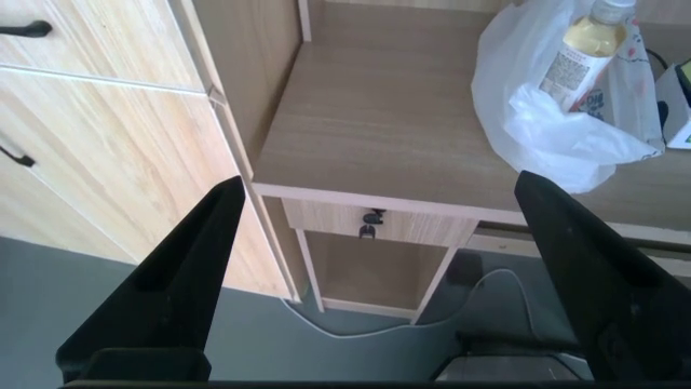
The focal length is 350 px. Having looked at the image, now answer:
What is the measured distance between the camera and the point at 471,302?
1.099 metres

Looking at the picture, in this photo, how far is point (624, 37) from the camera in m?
0.423

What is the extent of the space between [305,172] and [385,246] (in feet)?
2.086

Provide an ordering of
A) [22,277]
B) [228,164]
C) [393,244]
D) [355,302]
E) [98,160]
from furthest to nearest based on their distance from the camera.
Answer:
[22,277] > [393,244] > [355,302] > [98,160] > [228,164]

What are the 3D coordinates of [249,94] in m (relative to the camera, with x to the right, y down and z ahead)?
(-0.129, -0.151, 0.499)

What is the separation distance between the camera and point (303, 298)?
43.94 inches

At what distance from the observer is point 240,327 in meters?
1.071

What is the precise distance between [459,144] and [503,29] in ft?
0.647

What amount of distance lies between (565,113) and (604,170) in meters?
0.104

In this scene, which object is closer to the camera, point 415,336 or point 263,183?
point 263,183

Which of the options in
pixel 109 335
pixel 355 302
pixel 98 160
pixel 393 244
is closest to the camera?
pixel 109 335

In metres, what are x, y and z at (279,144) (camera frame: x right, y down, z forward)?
(-0.091, -0.084, 0.515)

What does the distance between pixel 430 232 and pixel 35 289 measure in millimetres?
1302

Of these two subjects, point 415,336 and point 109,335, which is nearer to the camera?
point 109,335

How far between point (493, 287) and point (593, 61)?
0.834 metres

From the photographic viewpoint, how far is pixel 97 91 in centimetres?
44.7

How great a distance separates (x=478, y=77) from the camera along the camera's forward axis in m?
0.521

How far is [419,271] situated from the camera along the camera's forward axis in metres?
0.969

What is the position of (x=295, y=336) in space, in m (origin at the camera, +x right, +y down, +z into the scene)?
(-0.139, 0.392, 1.054)

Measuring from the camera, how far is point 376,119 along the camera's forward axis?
0.541 meters

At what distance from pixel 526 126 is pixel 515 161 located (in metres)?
0.058

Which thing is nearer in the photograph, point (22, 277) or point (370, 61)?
point (370, 61)

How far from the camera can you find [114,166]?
59.4 cm
